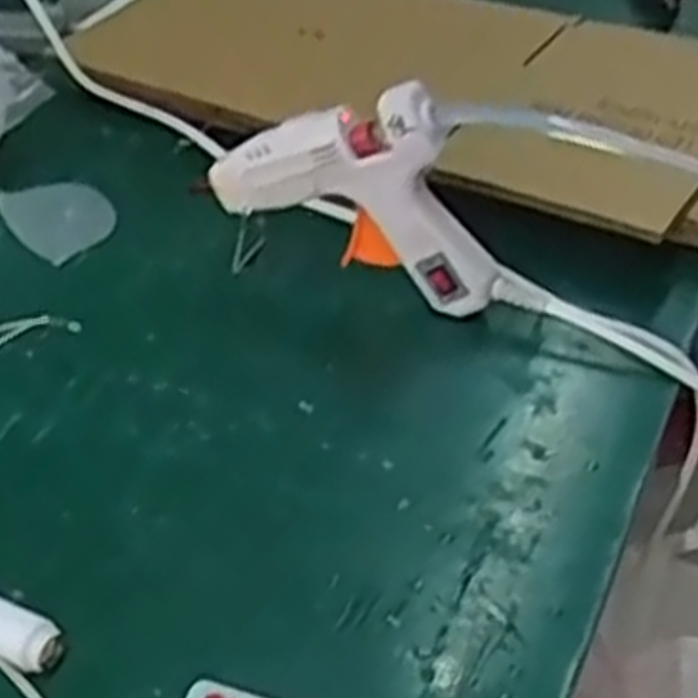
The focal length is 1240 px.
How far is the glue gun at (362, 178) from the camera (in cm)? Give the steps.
Edges: (389, 88), (476, 313)
Real span ≈ 11.3 cm
Apparent span = sqrt((476 - 389)^2 + (313 - 88)^2) = 241 px
Distance from the camera = focal length * real span / apparent span = 1240 * 11.3 / 241 = 58.1 cm
